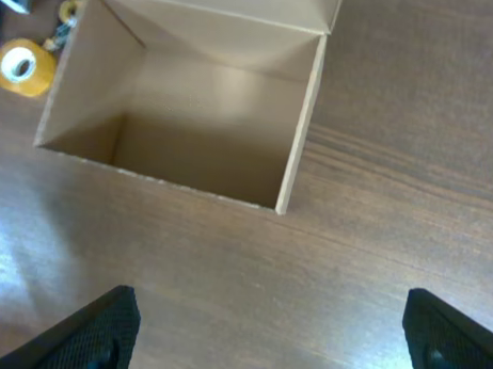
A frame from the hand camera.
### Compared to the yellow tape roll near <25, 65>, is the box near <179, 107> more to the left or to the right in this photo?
Right.

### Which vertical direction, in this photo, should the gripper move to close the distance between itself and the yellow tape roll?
Up.

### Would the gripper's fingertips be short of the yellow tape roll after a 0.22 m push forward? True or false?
True.

